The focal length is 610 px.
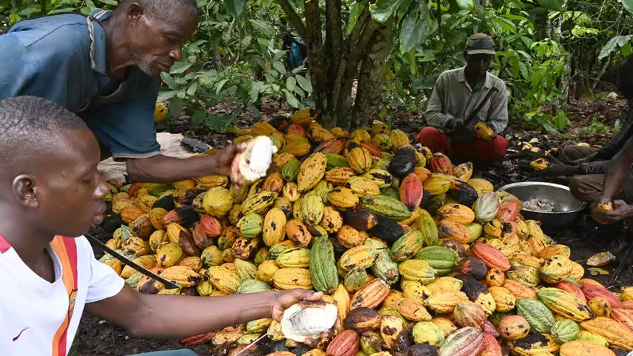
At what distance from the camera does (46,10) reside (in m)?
3.87

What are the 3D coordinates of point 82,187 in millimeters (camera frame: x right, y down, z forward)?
(-561, 25, 1481)

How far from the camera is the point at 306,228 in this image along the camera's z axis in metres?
3.28

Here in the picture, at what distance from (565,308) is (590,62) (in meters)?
7.63

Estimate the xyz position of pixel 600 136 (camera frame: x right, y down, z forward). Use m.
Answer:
(3.50, -0.51, 7.40)

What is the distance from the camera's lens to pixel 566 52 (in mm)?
7623

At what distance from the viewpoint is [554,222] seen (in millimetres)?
4362

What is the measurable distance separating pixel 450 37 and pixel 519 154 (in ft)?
4.61

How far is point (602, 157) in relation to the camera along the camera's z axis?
5447 millimetres

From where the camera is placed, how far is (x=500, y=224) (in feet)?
11.8

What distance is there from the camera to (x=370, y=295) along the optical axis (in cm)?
299

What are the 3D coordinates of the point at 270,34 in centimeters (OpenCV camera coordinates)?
(-40, -127, 549)

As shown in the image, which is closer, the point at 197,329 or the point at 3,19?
the point at 197,329

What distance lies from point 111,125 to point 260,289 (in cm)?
107

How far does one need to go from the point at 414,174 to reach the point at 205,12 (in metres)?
2.29

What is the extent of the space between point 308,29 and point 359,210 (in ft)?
4.76

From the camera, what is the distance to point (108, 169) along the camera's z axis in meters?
4.97

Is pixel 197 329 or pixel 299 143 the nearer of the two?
pixel 197 329

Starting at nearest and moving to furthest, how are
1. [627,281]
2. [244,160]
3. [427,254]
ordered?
[244,160] → [427,254] → [627,281]

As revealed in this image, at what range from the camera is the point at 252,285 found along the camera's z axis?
3116 millimetres

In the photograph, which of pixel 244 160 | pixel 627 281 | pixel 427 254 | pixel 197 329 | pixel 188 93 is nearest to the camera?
pixel 197 329

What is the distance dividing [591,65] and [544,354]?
8.09 meters

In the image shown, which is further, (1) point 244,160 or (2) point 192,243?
(2) point 192,243
